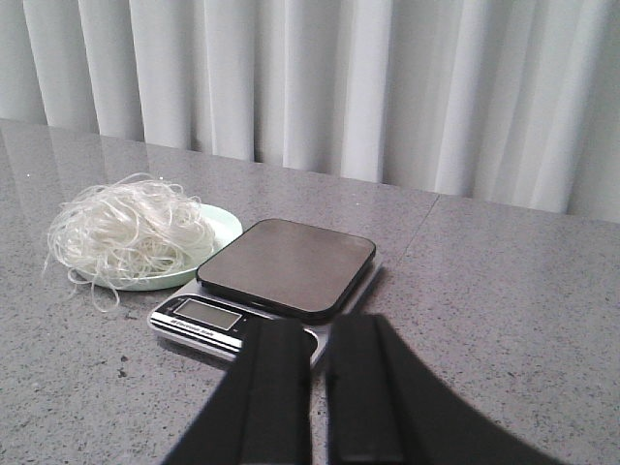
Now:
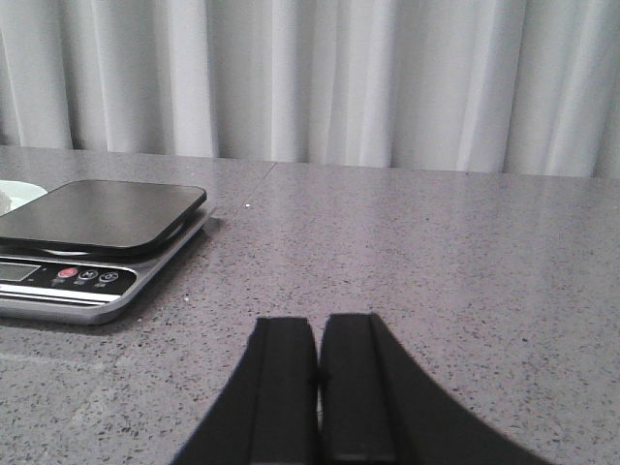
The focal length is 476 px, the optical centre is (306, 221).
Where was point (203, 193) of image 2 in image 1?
[374, 248]
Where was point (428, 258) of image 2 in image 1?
[604, 356]
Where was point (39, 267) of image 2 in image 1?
[240, 317]
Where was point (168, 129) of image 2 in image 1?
[337, 148]
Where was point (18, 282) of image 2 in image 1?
[226, 331]
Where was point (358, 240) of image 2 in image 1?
[526, 318]
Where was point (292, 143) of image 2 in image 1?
[458, 176]
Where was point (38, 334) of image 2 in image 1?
hidden
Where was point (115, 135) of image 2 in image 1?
[291, 151]
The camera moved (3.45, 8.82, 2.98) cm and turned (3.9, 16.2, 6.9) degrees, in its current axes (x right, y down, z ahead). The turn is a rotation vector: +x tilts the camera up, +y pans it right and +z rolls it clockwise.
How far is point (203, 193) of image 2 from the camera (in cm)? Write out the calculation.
In image 1: (374, 248)
Lens distortion: small
Corrected for the turn = (374, 248) rotated by (-3.9, -16.2, -6.9) degrees = (244, 281)
Shift in y = 281 - 193 = 88 px
Pixels from centre = 281 - 221 = 60 px
Depth = (focal length · move down - pixels from centre · move ahead) / shift = (476 · 8.82 - 60 · 2.98) / 88 = (4198.32 - 178.8) / 88 = 4019.52 / 88 = 45.7 cm
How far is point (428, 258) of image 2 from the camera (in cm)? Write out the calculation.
In image 1: (604, 356)
Lens distortion: small
Corrected for the turn = (604, 356) rotated by (-3.9, -16.2, -6.9) degrees = (459, 347)
Shift in y = 347 - 258 = 89 px
Pixels from centre = 347 - 221 = 126 px
Depth = (focal length · move down - pixels from centre · move ahead) / shift = (476 · 8.82 - 126 · 2.98) / 89 = (4198.32 - 375.48) / 89 = 3822.84 / 89 = 43.0 cm
